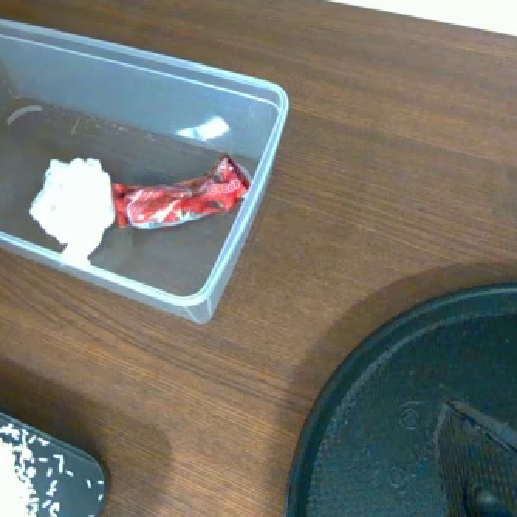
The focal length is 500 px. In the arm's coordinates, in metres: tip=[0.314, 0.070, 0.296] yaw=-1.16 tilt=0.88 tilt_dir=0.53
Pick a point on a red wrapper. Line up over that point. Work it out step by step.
Red wrapper: at (164, 205)
Spot straight below the gripper: (247, 464)
Error right in the image ≈ -0.064 m
Error up in the image ≈ 0.204 m
Image right, in the arm's axes = (cos(yaw), sin(yaw)) = (cos(-1.16), sin(-1.16)) = (0.399, -0.917)
Image up, in the arm's axes = (-sin(yaw), cos(yaw)) = (0.917, 0.399)
Move = error right × image right + error up × image up = -0.064 × (0.399, -0.917) + 0.204 × (0.917, 0.399) = (0.162, 0.140) m
Target = tip + move = (0.314, 0.070) + (0.162, 0.140) = (0.476, 0.210) m
Distance to move = √(0.162² + 0.140²) = 0.214 m
Already lined up (within 0.02 m)? 0.214 ≥ 0.02, so no
